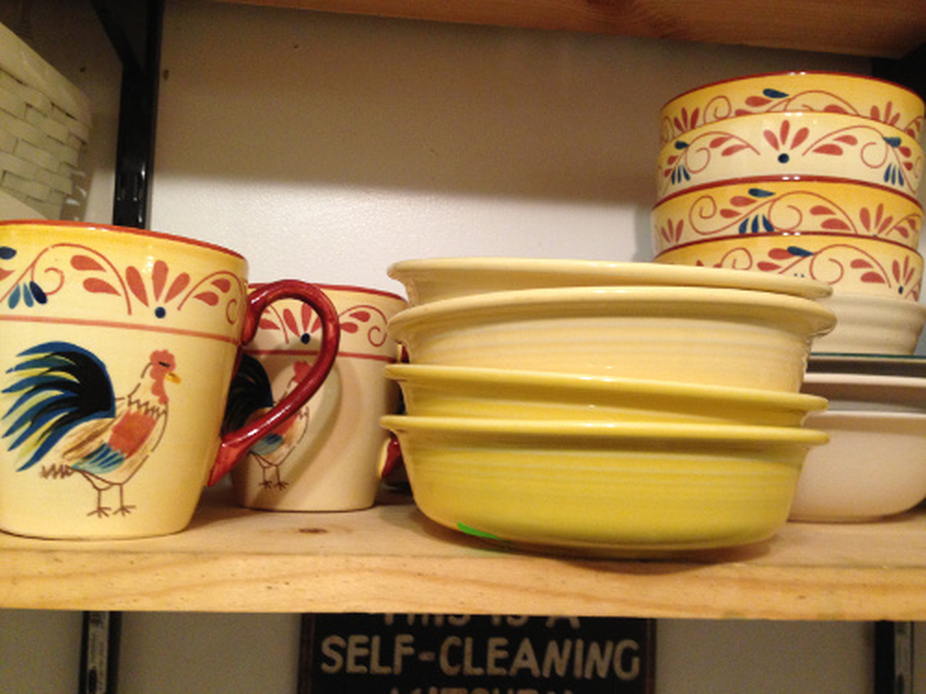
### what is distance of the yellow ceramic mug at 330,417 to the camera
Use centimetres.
49.5 cm

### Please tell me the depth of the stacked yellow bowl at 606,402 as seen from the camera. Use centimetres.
39.1 cm

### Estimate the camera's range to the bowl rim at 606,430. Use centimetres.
37.7 cm

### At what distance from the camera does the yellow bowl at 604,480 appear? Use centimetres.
38.4 cm

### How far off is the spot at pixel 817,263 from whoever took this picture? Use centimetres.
50.6 cm

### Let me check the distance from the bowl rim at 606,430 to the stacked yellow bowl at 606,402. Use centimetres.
1.7 cm

